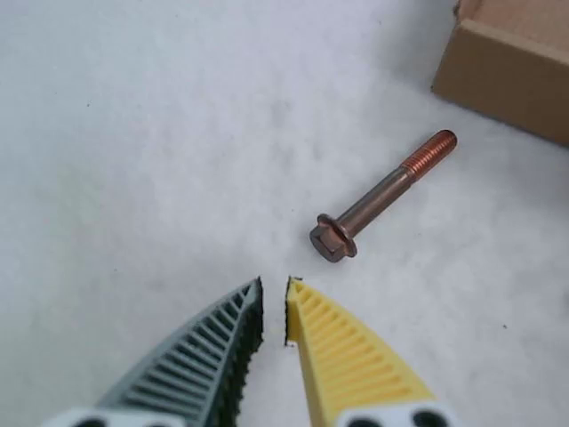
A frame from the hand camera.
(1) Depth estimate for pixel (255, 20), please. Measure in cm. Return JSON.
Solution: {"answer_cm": 19.2}
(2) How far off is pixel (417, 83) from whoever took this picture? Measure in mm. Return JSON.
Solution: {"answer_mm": 177}
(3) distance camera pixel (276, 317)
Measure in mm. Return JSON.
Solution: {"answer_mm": 152}
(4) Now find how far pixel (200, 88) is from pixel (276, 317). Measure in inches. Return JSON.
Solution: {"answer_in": 4.2}
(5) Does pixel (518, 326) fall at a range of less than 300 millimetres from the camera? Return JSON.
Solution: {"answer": true}
